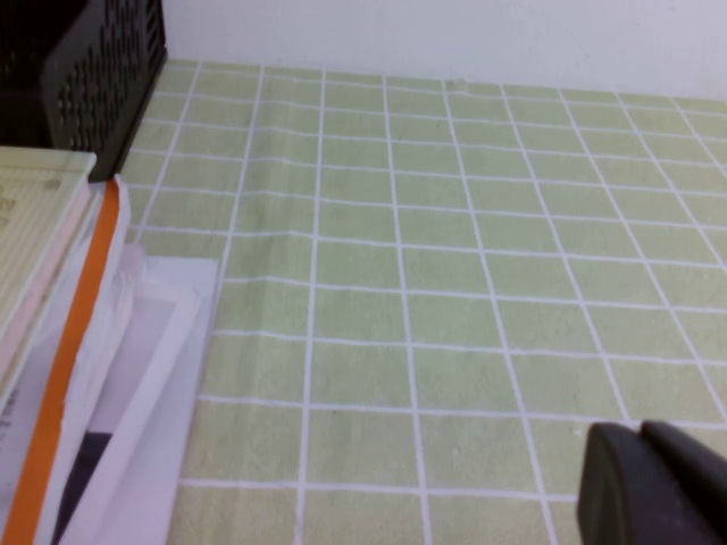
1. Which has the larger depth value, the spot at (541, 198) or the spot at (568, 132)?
The spot at (568, 132).
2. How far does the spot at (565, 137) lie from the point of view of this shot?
About 20.2 in.
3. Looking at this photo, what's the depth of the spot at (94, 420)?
About 10.2 in.
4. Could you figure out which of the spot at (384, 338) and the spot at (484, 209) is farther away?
The spot at (484, 209).
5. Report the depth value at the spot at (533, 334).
About 14.0 in.
